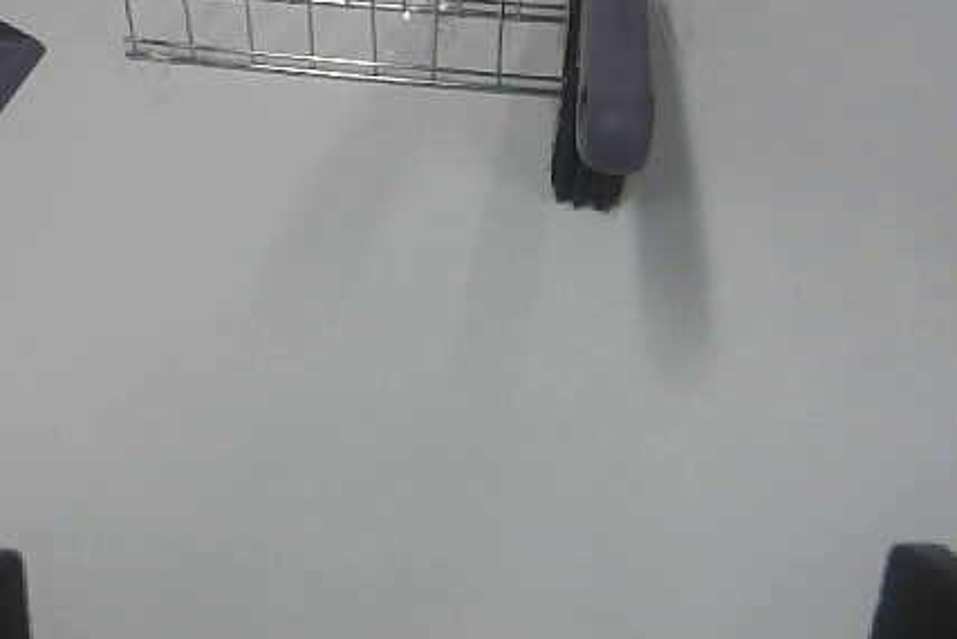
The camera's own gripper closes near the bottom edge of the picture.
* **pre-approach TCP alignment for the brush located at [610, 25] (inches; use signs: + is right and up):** [+2.9, +1.0]
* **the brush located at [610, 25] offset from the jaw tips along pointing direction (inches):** 14.4
